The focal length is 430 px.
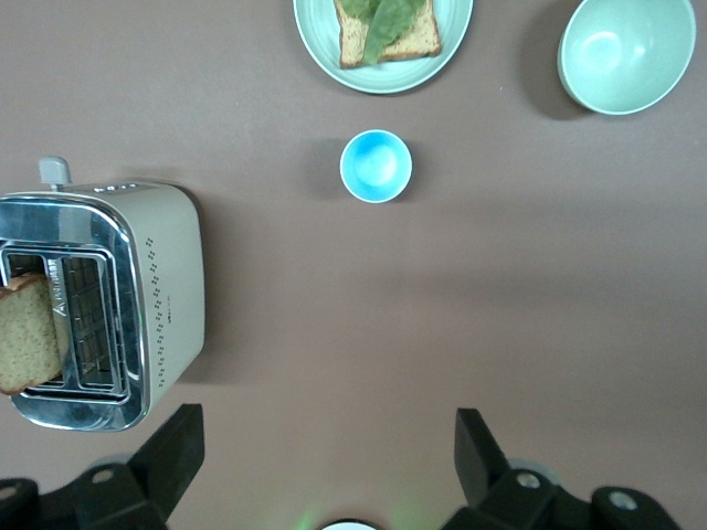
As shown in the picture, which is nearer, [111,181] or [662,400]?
[111,181]

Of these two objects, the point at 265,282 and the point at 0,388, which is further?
the point at 265,282

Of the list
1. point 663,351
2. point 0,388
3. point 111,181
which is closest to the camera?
point 0,388

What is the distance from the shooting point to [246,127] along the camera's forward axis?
1.749ft

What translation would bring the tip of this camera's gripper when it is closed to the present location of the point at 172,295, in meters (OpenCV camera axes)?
(-0.196, -0.034, 0.314)

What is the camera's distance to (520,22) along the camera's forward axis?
19.34 inches

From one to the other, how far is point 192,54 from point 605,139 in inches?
20.24

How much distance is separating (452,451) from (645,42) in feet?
1.918

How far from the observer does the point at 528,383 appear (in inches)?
24.16

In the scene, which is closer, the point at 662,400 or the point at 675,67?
the point at 675,67

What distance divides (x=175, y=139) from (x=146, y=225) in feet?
0.548

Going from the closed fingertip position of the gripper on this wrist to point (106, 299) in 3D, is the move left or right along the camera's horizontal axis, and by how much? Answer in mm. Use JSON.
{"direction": "left", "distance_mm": 230}

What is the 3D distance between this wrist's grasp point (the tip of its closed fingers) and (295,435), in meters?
0.528

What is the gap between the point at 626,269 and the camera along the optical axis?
565 millimetres

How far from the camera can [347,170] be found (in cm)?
48.9

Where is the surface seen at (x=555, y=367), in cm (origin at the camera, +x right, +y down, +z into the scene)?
(28.1, 13.8, 60.5)

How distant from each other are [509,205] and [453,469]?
0.408m

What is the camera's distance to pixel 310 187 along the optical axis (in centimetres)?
55.0

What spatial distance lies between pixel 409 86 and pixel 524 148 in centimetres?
16.4

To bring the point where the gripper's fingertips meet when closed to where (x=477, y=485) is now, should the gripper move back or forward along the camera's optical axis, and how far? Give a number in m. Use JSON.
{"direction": "back", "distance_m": 0.043}

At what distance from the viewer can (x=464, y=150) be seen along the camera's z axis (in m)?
0.532

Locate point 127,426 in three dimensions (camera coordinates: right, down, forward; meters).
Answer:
(-0.242, 0.166, 0.447)

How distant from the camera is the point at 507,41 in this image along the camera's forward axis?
1.630 feet

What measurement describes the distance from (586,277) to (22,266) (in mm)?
651

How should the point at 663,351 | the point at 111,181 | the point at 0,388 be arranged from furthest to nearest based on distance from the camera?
the point at 663,351
the point at 111,181
the point at 0,388

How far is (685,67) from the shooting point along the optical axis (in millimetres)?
450

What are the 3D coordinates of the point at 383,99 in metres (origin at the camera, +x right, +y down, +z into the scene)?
(0.033, -0.207, 0.520)
